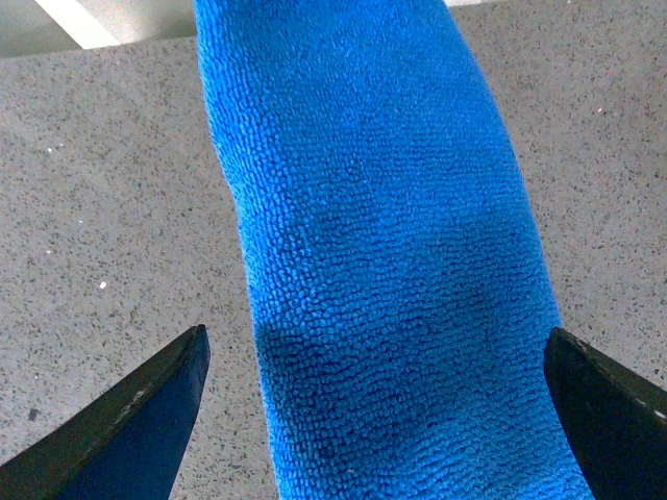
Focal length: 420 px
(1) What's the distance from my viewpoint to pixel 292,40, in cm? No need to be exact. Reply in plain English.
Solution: Roughly 13 cm from the viewpoint.
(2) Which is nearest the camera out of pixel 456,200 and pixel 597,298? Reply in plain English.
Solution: Pixel 456,200, by the look of it.
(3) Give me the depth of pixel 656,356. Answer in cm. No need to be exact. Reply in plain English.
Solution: 24 cm from the camera.
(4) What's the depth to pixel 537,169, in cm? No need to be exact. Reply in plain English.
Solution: Somewhere near 28 cm.
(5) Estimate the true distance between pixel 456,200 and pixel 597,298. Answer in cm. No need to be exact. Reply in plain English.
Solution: Around 19 cm.
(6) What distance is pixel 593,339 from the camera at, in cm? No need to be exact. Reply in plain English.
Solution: Maybe 25 cm.
